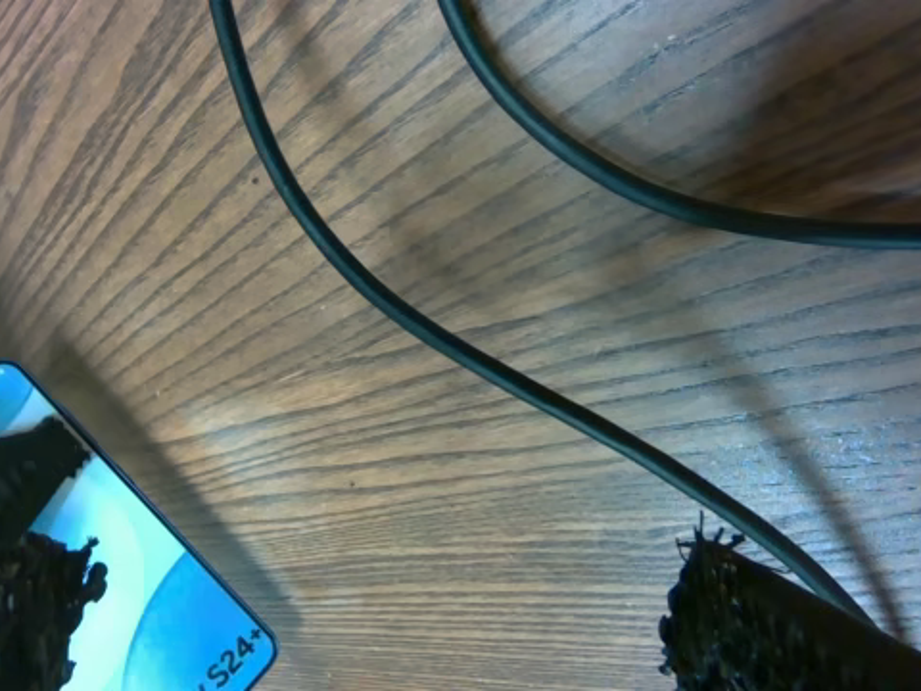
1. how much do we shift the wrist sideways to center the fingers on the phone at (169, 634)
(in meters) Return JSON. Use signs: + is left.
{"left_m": 0.079}
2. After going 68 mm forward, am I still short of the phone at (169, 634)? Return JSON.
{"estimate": true}
